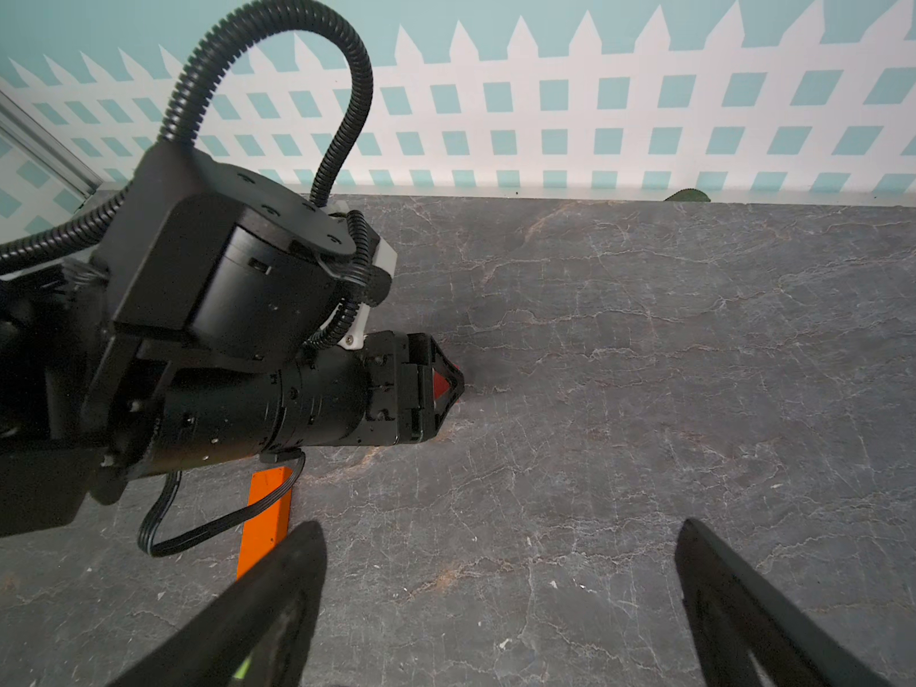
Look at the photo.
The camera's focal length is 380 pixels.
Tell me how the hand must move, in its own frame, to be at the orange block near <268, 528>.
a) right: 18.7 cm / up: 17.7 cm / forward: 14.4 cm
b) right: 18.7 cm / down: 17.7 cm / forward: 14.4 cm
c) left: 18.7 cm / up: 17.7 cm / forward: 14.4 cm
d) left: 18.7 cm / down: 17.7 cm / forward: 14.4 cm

d

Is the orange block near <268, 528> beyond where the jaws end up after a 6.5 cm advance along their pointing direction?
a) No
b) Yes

b

